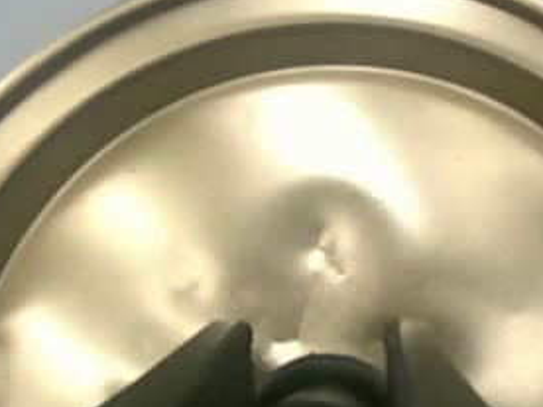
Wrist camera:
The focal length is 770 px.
Q1. Find out if the lid @ <467, 225> is farther than 10 centimeters from the camera
Format: JSON
A1. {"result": true}

Q2. Quick one: depth of the spot at <93, 380>? Use cm. Format: JSON
A2. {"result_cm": 14.7}

Q3. What distance is the spot at <327, 291> from the camera at? Use cm. Format: JSON
A3. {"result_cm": 14.0}

Q4. distance camera the spot at <290, 185>
Use cm. Format: JSON
A4. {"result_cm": 14.4}

Q5. Depth estimate for the spot at <14, 246>, please. Use cm. Format: JSON
A5. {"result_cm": 15.4}

Q6. Can you tell how far the spot at <516, 185> is from the camera? Use cm. Format: JSON
A6. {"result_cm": 13.6}

